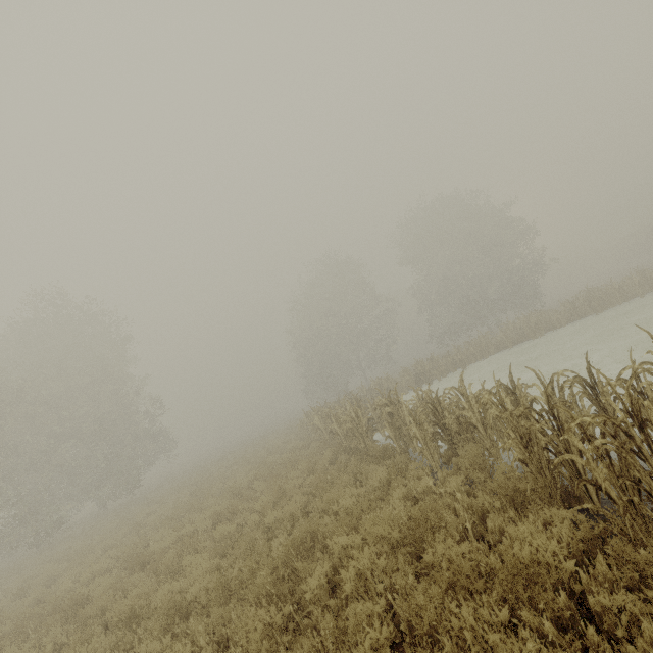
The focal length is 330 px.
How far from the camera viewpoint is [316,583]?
4449 mm

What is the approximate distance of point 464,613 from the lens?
283cm

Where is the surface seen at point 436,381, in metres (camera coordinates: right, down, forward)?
(8.17, 4.06, 24.31)

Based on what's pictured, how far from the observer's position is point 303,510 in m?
7.54

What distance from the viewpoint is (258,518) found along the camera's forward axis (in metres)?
8.38

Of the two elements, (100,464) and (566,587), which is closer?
(566,587)

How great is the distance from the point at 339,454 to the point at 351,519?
5.90m

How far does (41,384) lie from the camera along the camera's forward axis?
2391 centimetres

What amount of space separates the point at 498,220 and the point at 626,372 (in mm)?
29940

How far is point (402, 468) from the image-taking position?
8141mm

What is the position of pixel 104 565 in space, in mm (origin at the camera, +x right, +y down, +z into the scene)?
(-6659, 7179, 9797)

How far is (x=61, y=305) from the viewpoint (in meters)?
27.1

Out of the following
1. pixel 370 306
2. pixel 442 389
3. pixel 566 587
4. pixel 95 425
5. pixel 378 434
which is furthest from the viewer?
pixel 370 306

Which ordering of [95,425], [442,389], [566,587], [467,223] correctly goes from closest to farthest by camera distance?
1. [566,587]
2. [442,389]
3. [95,425]
4. [467,223]

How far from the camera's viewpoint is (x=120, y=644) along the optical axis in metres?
5.48

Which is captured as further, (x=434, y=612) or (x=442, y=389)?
(x=442, y=389)

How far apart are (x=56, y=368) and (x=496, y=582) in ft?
106

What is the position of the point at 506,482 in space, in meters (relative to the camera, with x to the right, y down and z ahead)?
(2.66, 2.30, 4.82)

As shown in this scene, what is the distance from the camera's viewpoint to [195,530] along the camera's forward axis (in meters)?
10.5

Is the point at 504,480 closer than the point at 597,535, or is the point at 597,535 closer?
the point at 597,535
